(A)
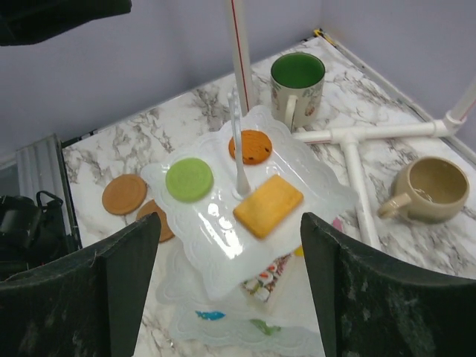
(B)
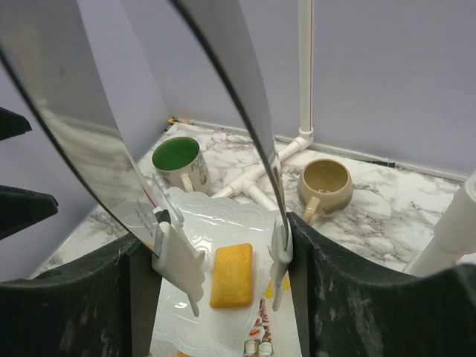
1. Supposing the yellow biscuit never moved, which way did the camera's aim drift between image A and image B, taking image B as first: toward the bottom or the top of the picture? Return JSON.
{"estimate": "the bottom"}
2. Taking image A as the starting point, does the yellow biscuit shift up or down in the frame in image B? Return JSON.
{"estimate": "down"}
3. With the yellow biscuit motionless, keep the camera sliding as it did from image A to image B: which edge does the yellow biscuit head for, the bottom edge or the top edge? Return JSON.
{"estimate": "the bottom edge"}
